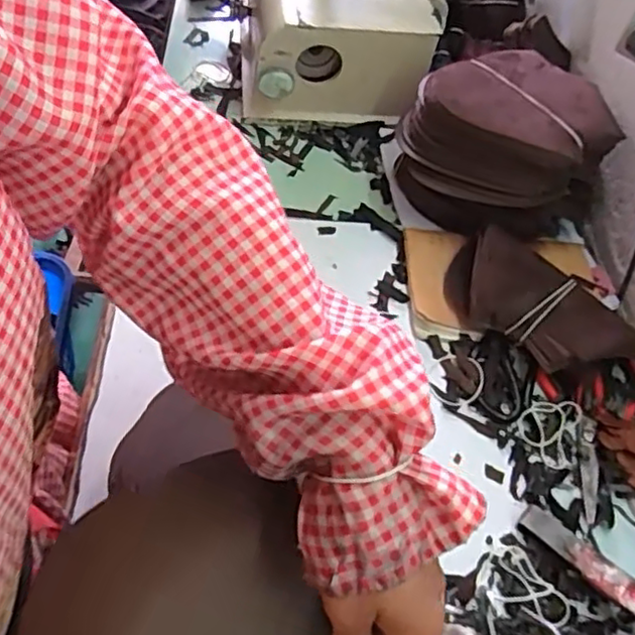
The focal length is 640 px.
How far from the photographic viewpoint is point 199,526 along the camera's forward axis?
0.370 metres

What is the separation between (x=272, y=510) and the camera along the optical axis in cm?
37.1

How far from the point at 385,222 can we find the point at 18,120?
54.0 cm

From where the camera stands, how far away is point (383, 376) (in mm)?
308

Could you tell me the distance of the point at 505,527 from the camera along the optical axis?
1.918 ft

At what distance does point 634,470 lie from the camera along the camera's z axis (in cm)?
60.0

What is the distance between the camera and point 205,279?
32.3 cm

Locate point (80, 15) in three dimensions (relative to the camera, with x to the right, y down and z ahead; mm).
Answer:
(-106, -135, 264)

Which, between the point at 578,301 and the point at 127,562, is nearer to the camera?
the point at 127,562

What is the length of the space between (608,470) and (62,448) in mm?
491

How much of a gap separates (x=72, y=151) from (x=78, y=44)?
0.156ft

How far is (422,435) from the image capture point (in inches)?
12.59

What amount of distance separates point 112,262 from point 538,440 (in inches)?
17.80

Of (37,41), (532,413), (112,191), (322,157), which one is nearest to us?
(37,41)

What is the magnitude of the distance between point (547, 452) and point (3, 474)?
1.602ft

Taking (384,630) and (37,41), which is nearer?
(37,41)

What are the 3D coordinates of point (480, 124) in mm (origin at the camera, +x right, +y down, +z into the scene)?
(168, -203, 658)

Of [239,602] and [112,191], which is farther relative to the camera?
[239,602]

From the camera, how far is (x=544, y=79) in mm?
726

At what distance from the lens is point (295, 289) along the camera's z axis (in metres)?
0.322

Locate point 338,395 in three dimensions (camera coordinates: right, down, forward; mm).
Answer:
(8, 34, 303)

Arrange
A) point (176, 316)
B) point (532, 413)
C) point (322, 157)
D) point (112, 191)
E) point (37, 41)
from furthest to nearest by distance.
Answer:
point (322, 157), point (532, 413), point (176, 316), point (112, 191), point (37, 41)

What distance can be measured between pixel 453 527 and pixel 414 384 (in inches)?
2.86
